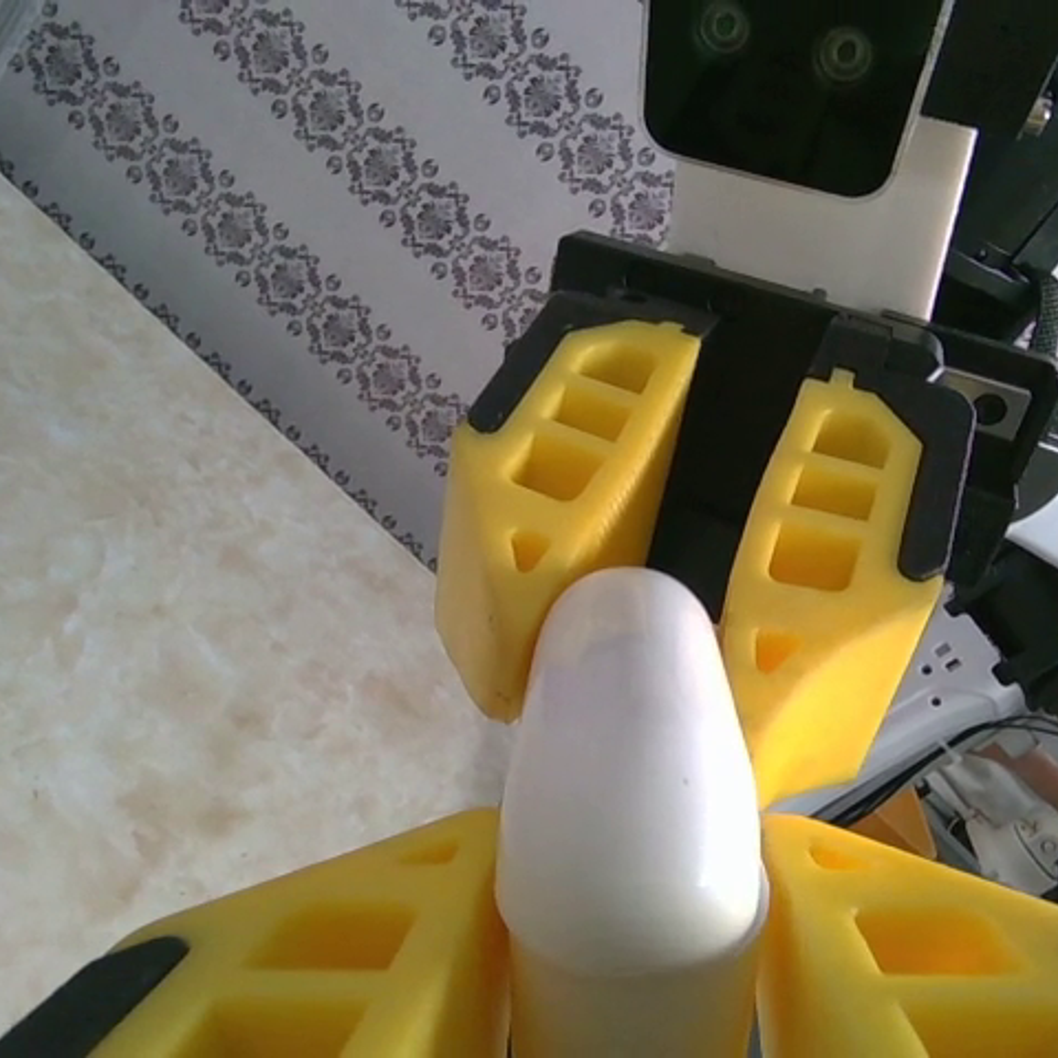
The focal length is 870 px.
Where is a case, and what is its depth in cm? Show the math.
Location: (624, 772)
Endpoints: (501, 813), (757, 813)
Size in pixels = 757 - 501 = 256 px
Actual size: about 2.1 cm
Depth = focal length * actual size / size in pixels = 870 * 2.1 / 256 = 7.1 cm
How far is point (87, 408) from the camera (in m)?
0.572
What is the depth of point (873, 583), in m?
0.108
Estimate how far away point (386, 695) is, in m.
0.610
